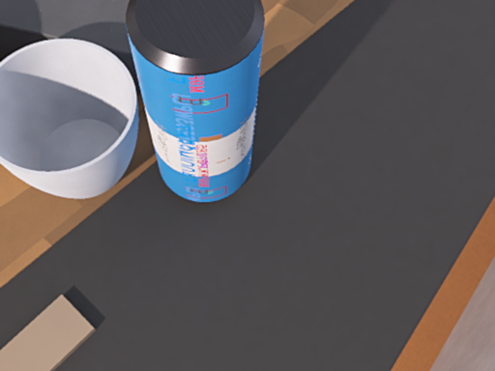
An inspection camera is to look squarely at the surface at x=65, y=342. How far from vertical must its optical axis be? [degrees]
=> 0
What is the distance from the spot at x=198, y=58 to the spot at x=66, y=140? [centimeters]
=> 15.9
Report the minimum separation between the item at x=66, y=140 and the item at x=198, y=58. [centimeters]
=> 0.5
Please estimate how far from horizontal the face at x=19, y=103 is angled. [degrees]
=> 78
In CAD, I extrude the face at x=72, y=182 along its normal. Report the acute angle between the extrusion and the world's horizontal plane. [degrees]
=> 5
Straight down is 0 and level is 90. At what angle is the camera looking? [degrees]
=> 24
